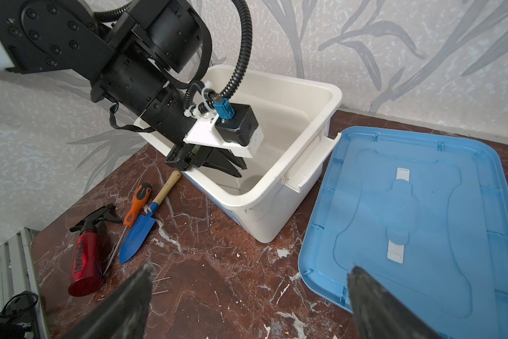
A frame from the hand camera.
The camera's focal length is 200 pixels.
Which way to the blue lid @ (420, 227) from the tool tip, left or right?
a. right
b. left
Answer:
a
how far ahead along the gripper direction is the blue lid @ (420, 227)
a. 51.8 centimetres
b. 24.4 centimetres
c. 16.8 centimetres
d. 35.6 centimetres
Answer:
c
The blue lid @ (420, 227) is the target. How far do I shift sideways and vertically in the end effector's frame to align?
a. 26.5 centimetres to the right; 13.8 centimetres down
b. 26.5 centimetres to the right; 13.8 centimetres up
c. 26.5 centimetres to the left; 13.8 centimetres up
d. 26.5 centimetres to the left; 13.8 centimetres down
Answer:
a
